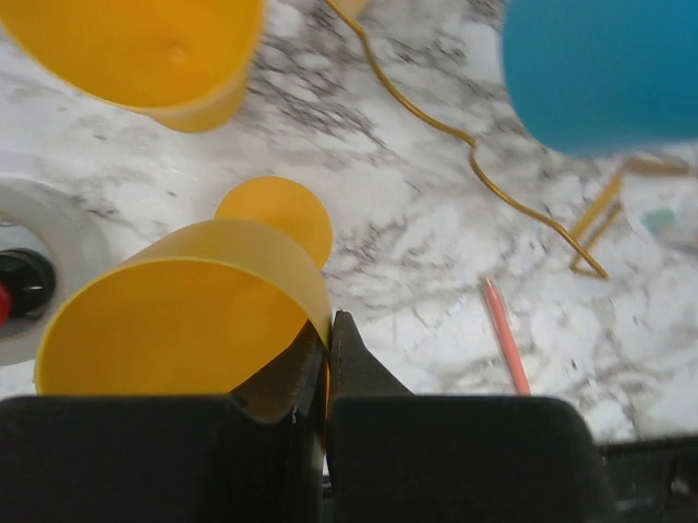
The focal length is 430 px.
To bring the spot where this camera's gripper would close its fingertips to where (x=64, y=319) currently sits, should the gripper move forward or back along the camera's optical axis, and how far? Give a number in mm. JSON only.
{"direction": "back", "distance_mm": 33}

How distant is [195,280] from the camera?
16.8 centimetres

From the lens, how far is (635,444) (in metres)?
0.464

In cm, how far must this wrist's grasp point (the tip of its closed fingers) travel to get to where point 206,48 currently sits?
16.8

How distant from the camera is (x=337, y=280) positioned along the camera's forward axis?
1.106ft

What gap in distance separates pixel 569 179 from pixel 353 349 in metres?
0.338

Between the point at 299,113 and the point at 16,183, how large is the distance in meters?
0.187

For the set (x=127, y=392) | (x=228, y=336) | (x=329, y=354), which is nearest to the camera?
(x=329, y=354)

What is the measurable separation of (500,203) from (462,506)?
35.5 cm

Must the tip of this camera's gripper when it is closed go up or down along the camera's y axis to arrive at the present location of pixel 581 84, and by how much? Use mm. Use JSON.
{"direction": "up", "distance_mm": 75}

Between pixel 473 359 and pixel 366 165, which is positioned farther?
pixel 473 359

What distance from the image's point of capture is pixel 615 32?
11.4cm

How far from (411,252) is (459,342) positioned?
0.318ft

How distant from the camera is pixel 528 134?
0.350 metres

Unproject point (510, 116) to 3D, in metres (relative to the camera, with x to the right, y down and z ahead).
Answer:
(0.128, -0.122, 0.343)

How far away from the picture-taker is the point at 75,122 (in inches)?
10.61

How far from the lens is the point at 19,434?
3.2 centimetres

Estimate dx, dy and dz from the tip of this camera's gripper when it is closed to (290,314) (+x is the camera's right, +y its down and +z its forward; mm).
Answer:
(-19, 1, 32)

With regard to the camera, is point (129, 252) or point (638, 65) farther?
point (129, 252)

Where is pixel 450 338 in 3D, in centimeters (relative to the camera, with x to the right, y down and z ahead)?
(8.6, 6.3, 37.5)

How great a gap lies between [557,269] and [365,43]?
0.255 meters

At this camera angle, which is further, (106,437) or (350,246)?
(350,246)

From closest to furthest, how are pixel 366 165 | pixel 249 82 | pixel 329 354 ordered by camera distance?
1. pixel 329 354
2. pixel 249 82
3. pixel 366 165

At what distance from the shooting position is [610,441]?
45.5 cm

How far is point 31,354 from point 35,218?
8.4 centimetres

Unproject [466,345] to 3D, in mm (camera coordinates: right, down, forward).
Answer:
(101, 71, 381)

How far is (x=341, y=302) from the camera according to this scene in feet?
1.122
